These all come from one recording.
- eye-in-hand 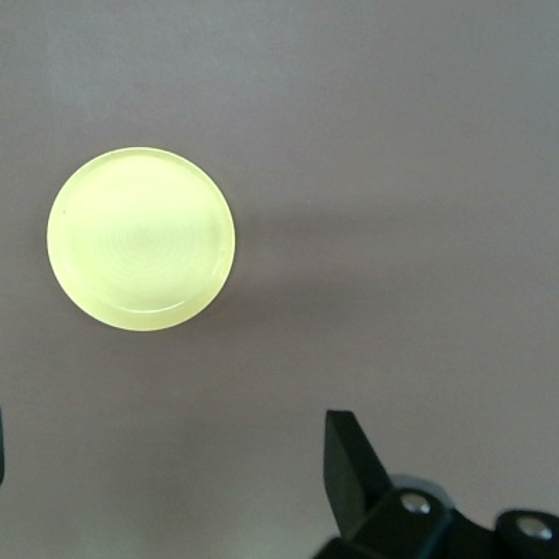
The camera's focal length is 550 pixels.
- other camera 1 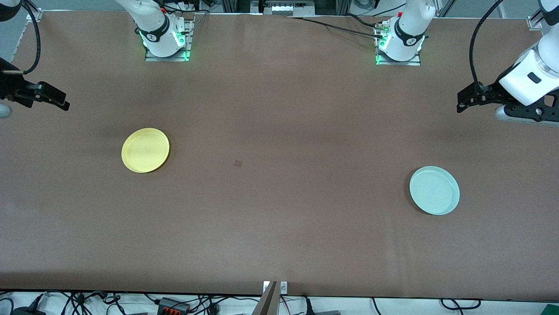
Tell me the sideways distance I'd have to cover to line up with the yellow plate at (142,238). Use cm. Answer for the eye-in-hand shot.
I'd say 4.9cm left.
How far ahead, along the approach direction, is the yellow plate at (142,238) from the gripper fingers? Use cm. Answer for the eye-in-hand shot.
Looks like 39.5cm.
